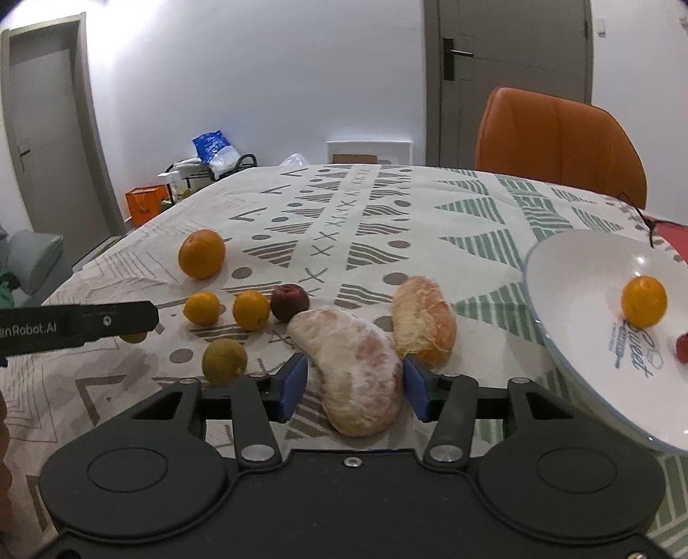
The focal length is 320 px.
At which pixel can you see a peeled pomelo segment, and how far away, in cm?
(357,370), 12.8 cm

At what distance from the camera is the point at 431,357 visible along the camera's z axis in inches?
6.45

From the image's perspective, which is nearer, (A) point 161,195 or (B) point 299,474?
(B) point 299,474

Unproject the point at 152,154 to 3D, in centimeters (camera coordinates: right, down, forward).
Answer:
(-151.7, -97.8, 193.6)

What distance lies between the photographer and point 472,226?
297 millimetres

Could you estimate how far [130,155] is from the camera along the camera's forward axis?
6.493ft

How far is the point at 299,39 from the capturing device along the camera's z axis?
1.335 metres

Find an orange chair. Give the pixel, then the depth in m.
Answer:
(559, 142), 0.600 m

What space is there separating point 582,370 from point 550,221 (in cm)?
21.4

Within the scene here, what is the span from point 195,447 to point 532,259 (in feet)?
0.663

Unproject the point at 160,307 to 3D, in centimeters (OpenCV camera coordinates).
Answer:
(-15.5, 1.9, 22.5)

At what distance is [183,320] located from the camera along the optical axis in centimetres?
21.3

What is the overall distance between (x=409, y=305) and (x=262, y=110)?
184.6 cm

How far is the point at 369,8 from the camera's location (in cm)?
116.5

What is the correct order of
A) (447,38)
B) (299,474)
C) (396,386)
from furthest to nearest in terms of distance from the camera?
1. (447,38)
2. (396,386)
3. (299,474)

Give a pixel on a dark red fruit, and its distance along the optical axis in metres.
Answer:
[289,302], 0.204 metres

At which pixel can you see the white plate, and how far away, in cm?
[581,310], 18.5 cm

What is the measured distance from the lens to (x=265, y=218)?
337 mm

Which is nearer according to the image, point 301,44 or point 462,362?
point 462,362

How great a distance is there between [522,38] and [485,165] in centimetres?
120.4

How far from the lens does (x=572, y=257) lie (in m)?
0.200
